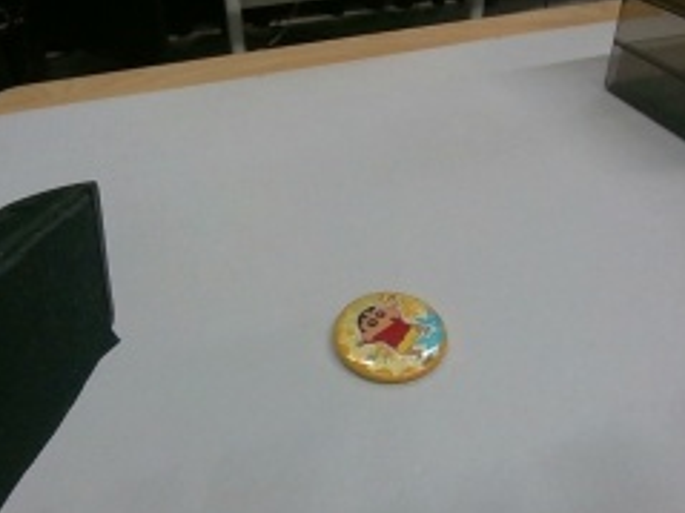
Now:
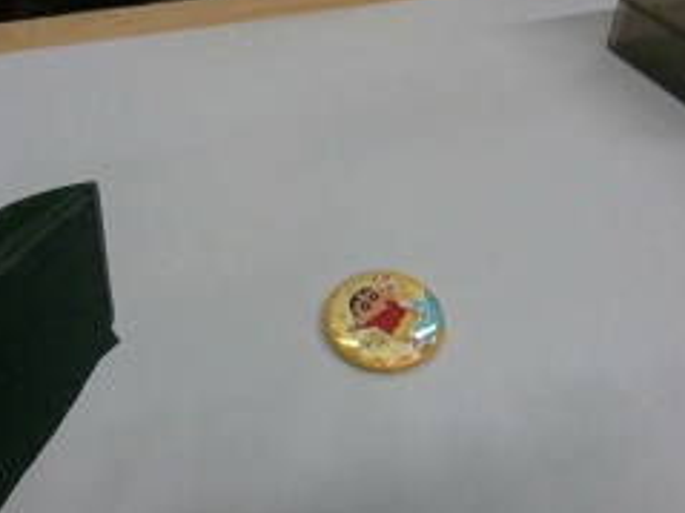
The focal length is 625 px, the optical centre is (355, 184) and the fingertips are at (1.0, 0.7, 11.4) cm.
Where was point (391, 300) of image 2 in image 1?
[396, 317]
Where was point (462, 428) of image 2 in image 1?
[464, 432]
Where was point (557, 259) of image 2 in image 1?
[556, 280]
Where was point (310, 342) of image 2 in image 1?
[319, 356]
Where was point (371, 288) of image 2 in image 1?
[377, 306]
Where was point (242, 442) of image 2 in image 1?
[253, 446]
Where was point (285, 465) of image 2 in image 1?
[294, 466]
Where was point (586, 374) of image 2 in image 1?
[584, 382]
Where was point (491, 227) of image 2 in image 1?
[492, 252]
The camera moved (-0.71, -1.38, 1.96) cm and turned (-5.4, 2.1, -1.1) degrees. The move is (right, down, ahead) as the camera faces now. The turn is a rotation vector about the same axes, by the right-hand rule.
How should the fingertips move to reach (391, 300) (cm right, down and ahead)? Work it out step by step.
Match in image 1: (396, 317)
Lens distortion: small
With the camera's turn undone = (396, 317) rotated by (5.4, -2.1, 1.1) degrees = (371, 257)
Shift in y = 257 − 300 = -43 px
Pixels from centre = 257 − 184 = 73 px
Depth = (focal length × move down − pixels from centre × move ahead) ÷ shift = (625 × (-1.38) − 73 × 1.96) ÷ (-43) = (-862.5 − 143.08) ÷ (-43) = -1005.58 ÷ (-43) = 23.4 cm
Right of the camera = (x − centre x) × depth ÷ focal length = (391 − 355) × 23.4 ÷ 625 = 1.3 cm
Down from the camera = (y − centre y) × depth ÷ focal length = (300 − 184) × 23.4 ÷ 625 = 4.3 cm
From the fingertips = (right, down, depth) − fingertips = (1.3, 4.3, 23.4) − (1.0, 0.7, 11.4) = (0.3, 3.6, 12.0) cm
Would the fingertips close on that exact spot? no
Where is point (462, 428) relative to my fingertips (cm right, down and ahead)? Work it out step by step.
Match in image 1: (464, 432)
Lens distortion: small
With the camera's turn undone = (464, 432) rotated by (5.4, -2.1, 1.1) degrees = (433, 367)
Shift in y = 367 − 428 = -61 px
Pixels from centre = 367 − 184 = 183 px
Depth = (focal length × move down − pixels from centre × move ahead) ÷ shift = (625 × (-1.38) − 183 × 1.96) ÷ (-61) = (-862.5 − 358.68) ÷ (-61) = -1221.18 ÷ (-61) = 20.0 cm
Right of the camera = (x − centre x) × depth ÷ focal length = (462 − 355) × 20.0 ÷ 625 = 3.4 cm
Down from the camera = (y − centre y) × depth ÷ focal length = (428 − 184) × 20.0 ÷ 625 = 7.8 cm
From the fingertips = (right, down, depth) − fingertips = (3.4, 7.8, 20.0) − (1.0, 0.7, 11.4) = (2.4, 7.1, 8.6) cm
Would the fingertips close on that exact spot? no
